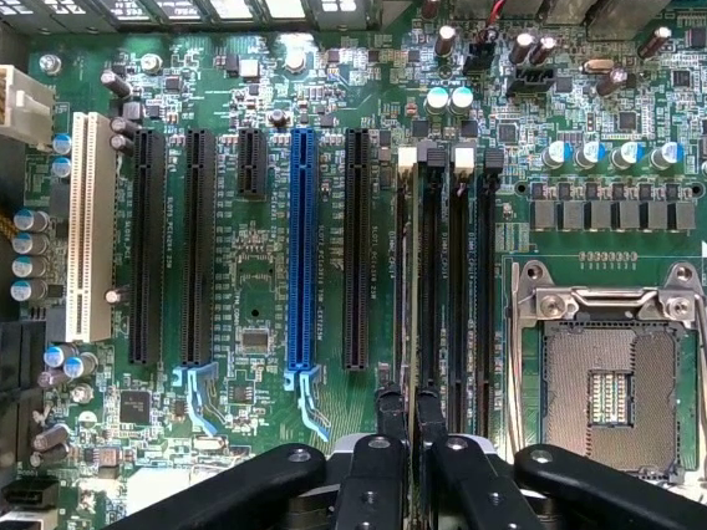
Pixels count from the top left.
<question>From this vantage point, how far off is the spot at (x=356, y=9)? Measure in inches.</question>
<answer>7.1 in</answer>
<question>From this vantage point, how far off is the spot at (x=88, y=421)? Measure in inches.</question>
<answer>7.7 in</answer>
<question>From this vantage point, how far off is the spot at (x=387, y=19)? Measure in inches.</question>
<answer>7.6 in</answer>
<question>From this vantage point, how far off is the spot at (x=313, y=220)? Measure in inches.</question>
<answer>7.3 in</answer>
<question>From this vantage point, how far off is the spot at (x=271, y=441)? Measure in inches.</question>
<answer>7.5 in</answer>
<question>From this vantage point, how far off is the spot at (x=39, y=138)? Measure in inches.</question>
<answer>7.6 in</answer>
<question>How far into the scene is the spot at (x=540, y=41), counting from the camera? Measure in inches.</question>
<answer>7.0 in</answer>
